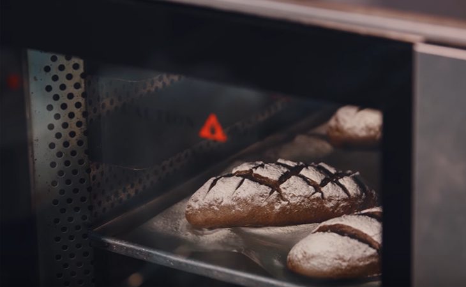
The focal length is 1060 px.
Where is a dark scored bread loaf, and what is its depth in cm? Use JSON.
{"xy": [278, 195], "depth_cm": 136.4}
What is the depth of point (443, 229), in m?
0.98
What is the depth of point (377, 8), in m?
0.96
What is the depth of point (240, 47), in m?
0.99
